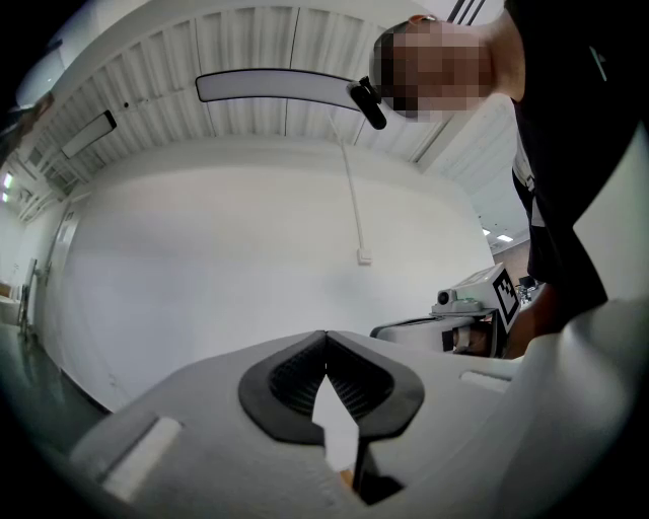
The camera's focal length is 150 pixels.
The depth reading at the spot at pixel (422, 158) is 163.1 cm.
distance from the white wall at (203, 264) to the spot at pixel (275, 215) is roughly 55.8 cm
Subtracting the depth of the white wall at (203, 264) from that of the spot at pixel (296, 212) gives 25.5 cm.
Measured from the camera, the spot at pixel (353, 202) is 117.9 cm away.
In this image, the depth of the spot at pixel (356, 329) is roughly 83.4 cm.
